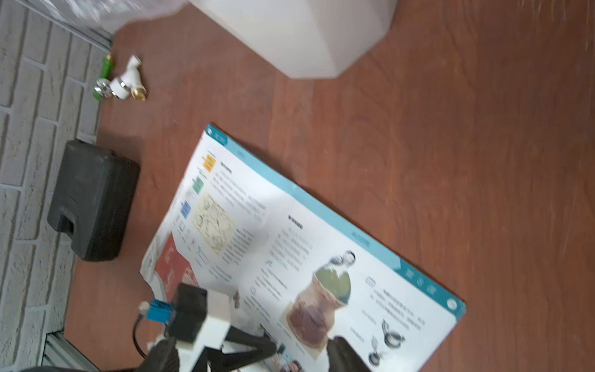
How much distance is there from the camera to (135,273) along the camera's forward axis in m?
0.47

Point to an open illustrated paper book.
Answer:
(299, 254)

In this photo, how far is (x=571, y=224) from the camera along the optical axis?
0.23 m

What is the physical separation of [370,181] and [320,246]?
83 millimetres

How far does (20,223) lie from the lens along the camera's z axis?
1.771 ft

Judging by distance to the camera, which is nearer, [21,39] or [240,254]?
[240,254]

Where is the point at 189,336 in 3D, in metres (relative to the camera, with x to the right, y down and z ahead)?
(-0.090, 0.116, 0.213)

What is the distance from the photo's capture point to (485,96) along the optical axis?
26.8 cm

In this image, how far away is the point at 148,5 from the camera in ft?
0.55

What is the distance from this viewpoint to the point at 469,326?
9.59 inches

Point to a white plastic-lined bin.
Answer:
[320,19]

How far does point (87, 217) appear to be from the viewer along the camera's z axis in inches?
18.09

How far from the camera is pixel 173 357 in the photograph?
0.09 meters

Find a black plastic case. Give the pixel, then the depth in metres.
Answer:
[94,198], 0.461 metres

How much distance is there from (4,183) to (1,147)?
7.3cm

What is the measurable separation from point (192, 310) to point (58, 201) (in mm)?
546

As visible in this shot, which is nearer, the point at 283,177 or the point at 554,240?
the point at 554,240

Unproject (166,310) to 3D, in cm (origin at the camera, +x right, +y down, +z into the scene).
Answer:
(-11.3, 10.0, 21.8)

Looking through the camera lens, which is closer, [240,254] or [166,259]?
[240,254]

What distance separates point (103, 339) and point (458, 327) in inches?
23.38

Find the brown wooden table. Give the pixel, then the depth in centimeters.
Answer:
(469, 169), 26.4 centimeters
